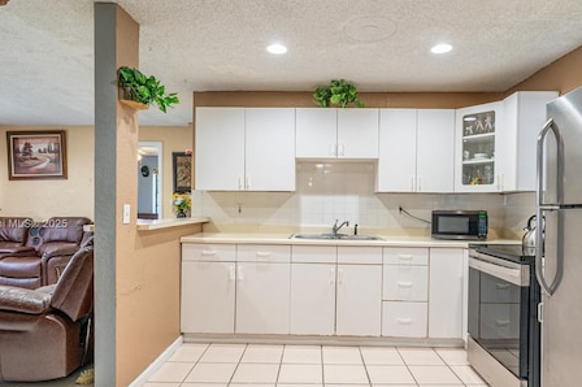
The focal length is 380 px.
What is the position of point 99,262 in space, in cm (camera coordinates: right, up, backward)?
(-111, -41, -228)

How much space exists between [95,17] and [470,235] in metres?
3.29

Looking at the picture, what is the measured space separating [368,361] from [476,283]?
41.4 inches

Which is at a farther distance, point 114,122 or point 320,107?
point 320,107

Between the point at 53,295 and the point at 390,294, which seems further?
the point at 390,294

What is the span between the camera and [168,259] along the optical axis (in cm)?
309

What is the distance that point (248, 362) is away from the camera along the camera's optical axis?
2921 millimetres

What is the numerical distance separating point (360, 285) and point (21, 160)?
19.0 feet

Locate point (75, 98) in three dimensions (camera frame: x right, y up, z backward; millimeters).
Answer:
(-2391, 1048, -4573)

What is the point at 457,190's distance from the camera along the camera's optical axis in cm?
358

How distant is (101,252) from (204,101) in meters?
2.14

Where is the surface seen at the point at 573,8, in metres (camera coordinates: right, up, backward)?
(1.65, 1.07, -2.21)

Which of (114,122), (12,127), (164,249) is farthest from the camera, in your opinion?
(12,127)

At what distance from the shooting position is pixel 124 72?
2.39 metres

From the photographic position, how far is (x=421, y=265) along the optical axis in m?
3.21

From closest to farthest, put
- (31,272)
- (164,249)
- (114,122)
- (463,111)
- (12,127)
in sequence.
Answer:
1. (114,122)
2. (164,249)
3. (463,111)
4. (31,272)
5. (12,127)

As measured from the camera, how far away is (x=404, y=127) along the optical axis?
367 centimetres

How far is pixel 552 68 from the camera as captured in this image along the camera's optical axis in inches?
118

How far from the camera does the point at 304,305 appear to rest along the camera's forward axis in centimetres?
329

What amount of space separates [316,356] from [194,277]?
1.26m

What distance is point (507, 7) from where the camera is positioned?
87.7 inches

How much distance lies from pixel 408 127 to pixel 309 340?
7.21 feet

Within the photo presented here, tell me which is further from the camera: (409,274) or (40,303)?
(409,274)
